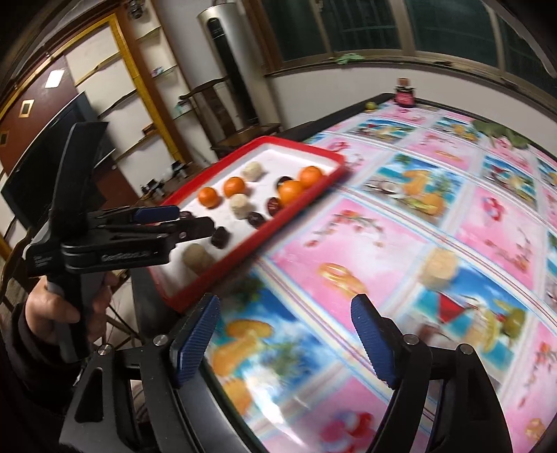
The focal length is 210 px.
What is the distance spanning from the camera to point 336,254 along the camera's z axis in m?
0.216

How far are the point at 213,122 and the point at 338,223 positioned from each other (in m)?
1.699

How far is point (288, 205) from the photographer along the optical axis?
0.791 feet

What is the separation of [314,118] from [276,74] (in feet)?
1.972

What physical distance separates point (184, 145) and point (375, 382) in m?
2.145

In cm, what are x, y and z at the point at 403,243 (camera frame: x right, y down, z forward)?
(12.4, 0.3, 19.9)

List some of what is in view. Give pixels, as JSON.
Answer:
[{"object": "dark sleeve", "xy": [21, 351]}]

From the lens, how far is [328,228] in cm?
24.3

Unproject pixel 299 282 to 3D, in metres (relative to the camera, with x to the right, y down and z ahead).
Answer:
(0.015, 0.042, 0.205)

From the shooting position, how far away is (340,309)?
175 millimetres

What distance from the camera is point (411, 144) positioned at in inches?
12.53

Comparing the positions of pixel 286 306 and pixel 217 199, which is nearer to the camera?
pixel 286 306

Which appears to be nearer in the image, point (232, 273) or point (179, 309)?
point (179, 309)

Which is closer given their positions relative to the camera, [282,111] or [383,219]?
[383,219]

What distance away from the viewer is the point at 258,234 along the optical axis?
0.228 metres

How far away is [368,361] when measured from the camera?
137mm

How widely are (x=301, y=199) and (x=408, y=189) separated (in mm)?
148

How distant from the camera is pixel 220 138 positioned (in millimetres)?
1603
